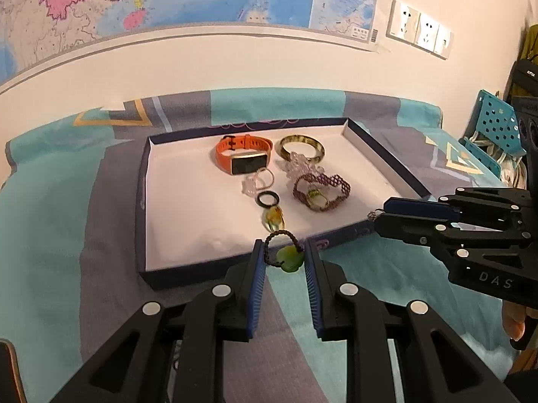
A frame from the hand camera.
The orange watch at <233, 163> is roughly 6 cm across.
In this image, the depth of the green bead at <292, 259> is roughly 12 cm.
